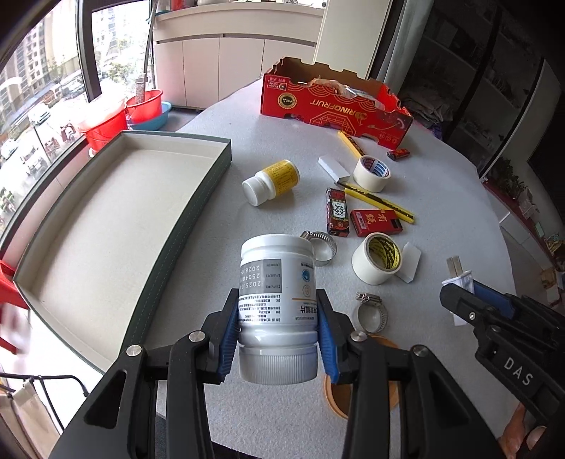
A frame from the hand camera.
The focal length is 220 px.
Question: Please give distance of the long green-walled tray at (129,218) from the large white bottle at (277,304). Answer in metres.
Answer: 0.217

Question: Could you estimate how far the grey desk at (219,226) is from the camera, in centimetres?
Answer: 22.6

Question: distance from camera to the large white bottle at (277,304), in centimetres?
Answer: 8.8

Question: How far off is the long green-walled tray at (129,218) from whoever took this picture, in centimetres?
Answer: 21.0

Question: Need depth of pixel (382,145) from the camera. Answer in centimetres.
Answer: 37.5

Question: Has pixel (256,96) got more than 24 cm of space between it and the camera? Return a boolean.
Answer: true

